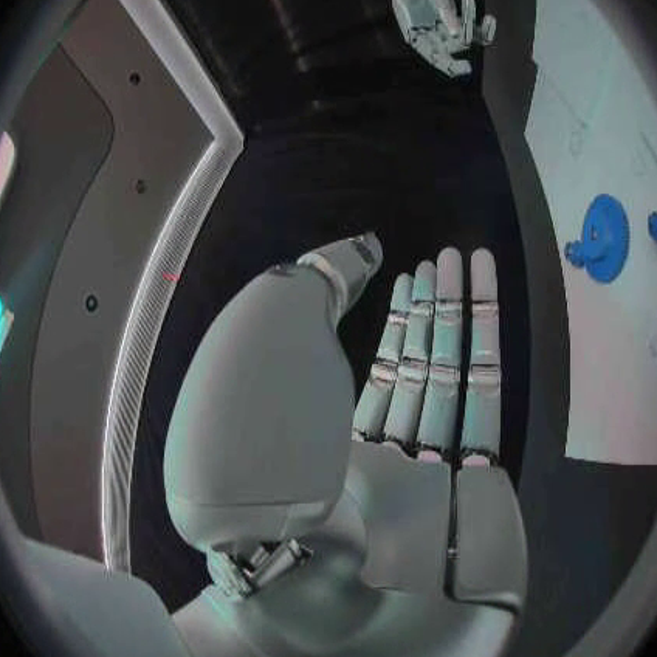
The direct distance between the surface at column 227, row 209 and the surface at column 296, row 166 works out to 0.517 m.
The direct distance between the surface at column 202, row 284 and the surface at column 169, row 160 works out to 0.848 m.
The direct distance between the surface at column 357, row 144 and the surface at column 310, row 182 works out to 0.282 m.
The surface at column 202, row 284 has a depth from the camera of 1.091 m.
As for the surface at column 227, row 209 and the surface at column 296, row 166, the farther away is the surface at column 227, row 209.
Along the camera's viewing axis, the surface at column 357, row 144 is 0.885 m out.
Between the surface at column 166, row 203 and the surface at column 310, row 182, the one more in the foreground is the surface at column 310, row 182.
